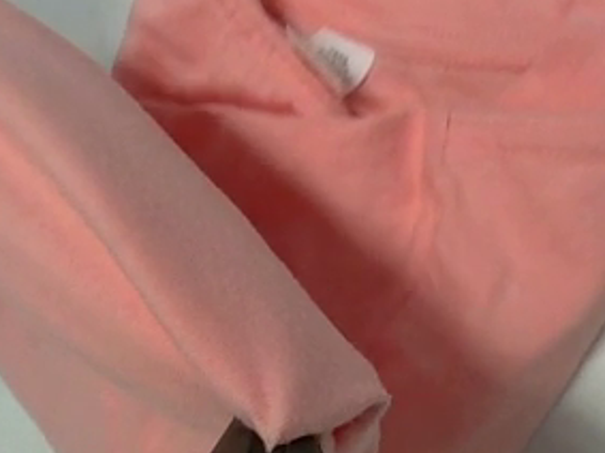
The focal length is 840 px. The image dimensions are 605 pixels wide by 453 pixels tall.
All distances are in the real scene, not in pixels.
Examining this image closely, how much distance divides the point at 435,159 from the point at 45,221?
130 millimetres

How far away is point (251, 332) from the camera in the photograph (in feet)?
0.464

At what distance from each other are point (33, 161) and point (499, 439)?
6.23 inches

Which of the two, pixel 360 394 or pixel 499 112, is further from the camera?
pixel 499 112

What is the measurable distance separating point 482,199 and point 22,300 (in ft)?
0.451

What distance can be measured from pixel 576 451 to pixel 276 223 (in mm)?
122

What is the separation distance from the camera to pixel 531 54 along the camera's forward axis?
0.867 ft

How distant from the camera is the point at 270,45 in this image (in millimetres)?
294

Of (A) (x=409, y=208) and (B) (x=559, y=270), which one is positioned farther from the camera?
(A) (x=409, y=208)

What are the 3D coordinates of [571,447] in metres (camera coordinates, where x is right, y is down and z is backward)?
(0.081, 0.066, -0.245)

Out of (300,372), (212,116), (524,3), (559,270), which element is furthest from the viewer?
(212,116)

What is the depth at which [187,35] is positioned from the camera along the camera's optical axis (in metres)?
0.311

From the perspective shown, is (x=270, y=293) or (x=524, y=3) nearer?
(x=270, y=293)

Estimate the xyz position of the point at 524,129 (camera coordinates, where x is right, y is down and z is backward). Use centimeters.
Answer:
(6.7, -2.9, -25.5)

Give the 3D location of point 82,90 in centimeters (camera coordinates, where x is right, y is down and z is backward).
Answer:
(-5.1, -3.1, -20.1)

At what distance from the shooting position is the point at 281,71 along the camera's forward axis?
291 mm

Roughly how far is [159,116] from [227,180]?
37mm

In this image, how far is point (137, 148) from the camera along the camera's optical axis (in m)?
0.185

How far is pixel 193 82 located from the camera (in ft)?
1.018

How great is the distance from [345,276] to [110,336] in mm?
115

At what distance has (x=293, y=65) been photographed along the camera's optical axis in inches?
11.39

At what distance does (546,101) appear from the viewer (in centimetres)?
25.7

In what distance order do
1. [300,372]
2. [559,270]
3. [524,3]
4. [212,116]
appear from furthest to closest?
[212,116], [524,3], [559,270], [300,372]
